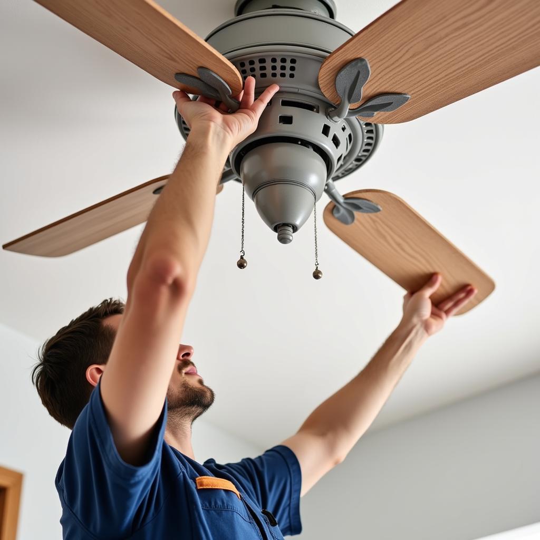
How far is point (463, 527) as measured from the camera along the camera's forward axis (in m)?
2.50

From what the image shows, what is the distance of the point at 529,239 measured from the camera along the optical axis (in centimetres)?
190

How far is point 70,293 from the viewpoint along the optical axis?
197 centimetres

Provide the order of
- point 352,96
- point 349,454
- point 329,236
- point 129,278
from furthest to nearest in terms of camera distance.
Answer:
point 349,454
point 329,236
point 352,96
point 129,278

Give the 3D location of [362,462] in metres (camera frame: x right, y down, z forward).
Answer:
(0.40, 0.83, 2.93)

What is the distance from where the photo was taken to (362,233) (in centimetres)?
134

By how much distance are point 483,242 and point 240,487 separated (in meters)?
1.03

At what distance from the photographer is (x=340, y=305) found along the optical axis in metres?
2.14

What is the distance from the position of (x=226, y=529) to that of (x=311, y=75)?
0.71 meters

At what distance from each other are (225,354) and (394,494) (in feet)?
3.27

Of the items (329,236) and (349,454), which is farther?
(349,454)

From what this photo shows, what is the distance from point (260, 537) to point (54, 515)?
1.10 metres

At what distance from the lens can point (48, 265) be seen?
1.85m

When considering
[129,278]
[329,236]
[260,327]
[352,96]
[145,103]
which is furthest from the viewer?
[260,327]

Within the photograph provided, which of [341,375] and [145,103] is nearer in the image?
[145,103]

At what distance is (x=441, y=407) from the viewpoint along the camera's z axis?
9.33ft

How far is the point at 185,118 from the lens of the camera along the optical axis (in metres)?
0.99

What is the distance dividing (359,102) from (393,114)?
7cm

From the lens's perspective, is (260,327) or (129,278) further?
(260,327)

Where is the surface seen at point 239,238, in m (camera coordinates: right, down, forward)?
(-0.08, -0.08, 1.80)

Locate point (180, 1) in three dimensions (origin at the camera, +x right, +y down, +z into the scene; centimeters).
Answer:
(-16, -47, 119)

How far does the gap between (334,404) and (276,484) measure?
0.75ft

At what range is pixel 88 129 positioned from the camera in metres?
1.45
